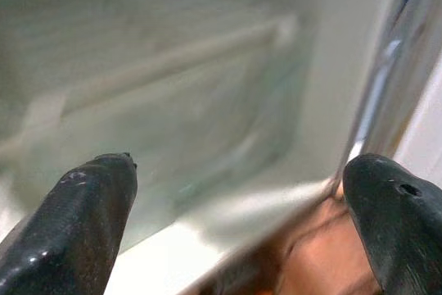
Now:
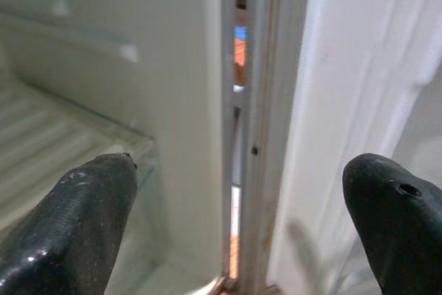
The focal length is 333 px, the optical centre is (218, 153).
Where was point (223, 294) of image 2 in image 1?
[330, 198]
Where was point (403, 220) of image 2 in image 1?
on the gripper
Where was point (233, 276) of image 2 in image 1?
hidden
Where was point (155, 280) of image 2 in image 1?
[273, 168]
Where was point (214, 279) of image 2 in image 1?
[326, 180]
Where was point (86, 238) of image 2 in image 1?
on the gripper
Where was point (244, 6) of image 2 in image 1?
out of view
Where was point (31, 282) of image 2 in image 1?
on the gripper
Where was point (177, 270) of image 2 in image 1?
[294, 165]
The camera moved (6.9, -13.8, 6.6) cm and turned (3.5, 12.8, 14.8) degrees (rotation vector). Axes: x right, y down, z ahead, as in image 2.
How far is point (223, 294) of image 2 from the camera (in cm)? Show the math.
Same point in image 1: (330, 198)
Lens distortion: small
Without the rotation = (330, 198) rotated by (-3.5, -12.8, -14.8) degrees = (263, 196)
Shift in y = 196 - 294 = -98 px
Pixels from centre = 196 - 153 = 43 px
Depth = (focal length * move down - pixels from centre * move ahead) / shift = (333 * (-13.8) - 43 * 6.6) / (-98) = (-4595.4 - 283.8) / (-98) = -4879.2 / (-98) = 49.8 cm
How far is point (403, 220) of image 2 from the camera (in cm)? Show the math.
Same point in image 1: it moves with the camera, so can't triangulate
Depth by eye: about 7.2 cm
